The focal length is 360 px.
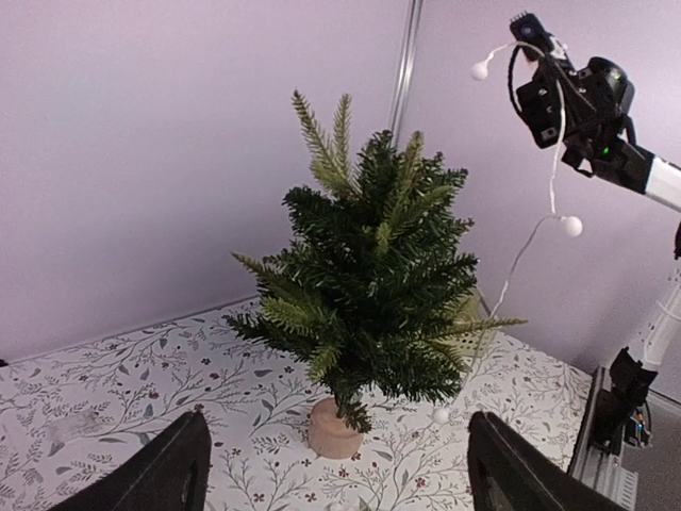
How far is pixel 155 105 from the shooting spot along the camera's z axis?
0.52 meters

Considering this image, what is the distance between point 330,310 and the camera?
32.6 cm

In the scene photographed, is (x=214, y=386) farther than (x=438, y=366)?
Yes

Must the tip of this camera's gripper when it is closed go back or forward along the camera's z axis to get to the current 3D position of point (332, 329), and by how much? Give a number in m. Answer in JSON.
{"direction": "forward", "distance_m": 0.207}

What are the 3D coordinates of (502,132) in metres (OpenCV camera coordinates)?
(0.408, -0.291, 0.801)

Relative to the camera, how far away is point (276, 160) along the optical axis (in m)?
0.74

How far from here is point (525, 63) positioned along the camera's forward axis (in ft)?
2.37

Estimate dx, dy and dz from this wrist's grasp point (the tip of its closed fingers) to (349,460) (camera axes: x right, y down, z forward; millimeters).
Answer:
(16, 230, 338)

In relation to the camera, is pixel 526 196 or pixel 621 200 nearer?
pixel 621 200

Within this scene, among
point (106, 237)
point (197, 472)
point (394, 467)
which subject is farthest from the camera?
point (106, 237)

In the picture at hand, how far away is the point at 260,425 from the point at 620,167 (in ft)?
1.90

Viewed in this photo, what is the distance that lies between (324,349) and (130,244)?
0.45m

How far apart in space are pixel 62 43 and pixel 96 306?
442mm

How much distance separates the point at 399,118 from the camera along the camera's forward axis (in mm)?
976

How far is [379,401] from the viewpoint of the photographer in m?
0.55

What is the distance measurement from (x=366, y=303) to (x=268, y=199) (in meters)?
0.49

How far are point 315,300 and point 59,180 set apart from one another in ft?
1.48

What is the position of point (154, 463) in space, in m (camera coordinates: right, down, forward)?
(-0.040, 0.046, 0.063)

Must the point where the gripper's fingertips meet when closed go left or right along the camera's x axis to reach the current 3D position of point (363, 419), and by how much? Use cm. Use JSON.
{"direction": "right", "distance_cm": 2.2}

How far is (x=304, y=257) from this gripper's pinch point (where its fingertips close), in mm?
239

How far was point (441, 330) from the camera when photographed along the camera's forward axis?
352mm

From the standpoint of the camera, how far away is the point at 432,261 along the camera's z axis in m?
0.34

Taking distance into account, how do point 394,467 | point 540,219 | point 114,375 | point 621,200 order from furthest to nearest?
point 540,219, point 621,200, point 114,375, point 394,467

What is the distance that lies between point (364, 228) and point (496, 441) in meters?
0.23

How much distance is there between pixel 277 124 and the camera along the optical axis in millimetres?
711

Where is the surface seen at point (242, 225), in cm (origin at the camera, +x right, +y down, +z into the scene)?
(-19.8, -5.3, 73.8)

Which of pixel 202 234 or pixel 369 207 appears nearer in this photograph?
pixel 369 207
